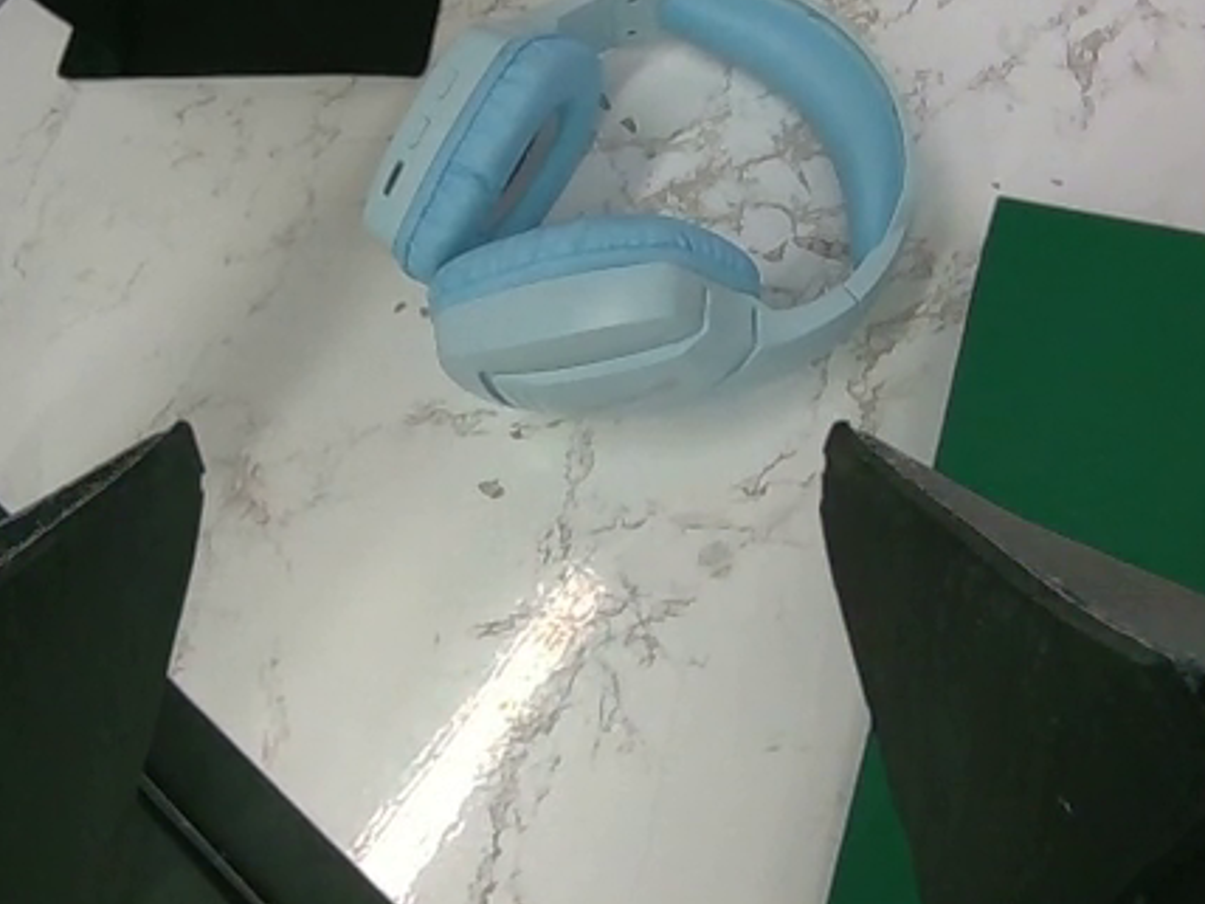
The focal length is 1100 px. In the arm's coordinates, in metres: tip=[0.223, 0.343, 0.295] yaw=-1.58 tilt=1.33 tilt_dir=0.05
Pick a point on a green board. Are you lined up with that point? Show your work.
Green board: at (1197, 404)
Spot straight below the gripper: (710, 697)
Error right in the image ≈ 0.160 m
Error up in the image ≈ 0.069 m
Image right, in the arm's axes = (cos(yaw), sin(yaw)) = (cos(-1.58), sin(-1.58)) = (-0.009, -1.000)
Image up, in the arm's axes = (-sin(yaw), cos(yaw)) = (1.000, -0.009)
Move = error right × image right + error up × image up = 0.160 × (-0.009, -1.000) + 0.069 × (1.000, -0.009) = (0.068, -0.161) m
Target = tip + move = (0.223, 0.343) + (0.068, -0.161) = (0.291, 0.182) m
Length of the move = √(0.068² + (-0.161)²) = 0.175 m
Lined up (within 0.02 m)? 0.175 ≥ 0.02, so no
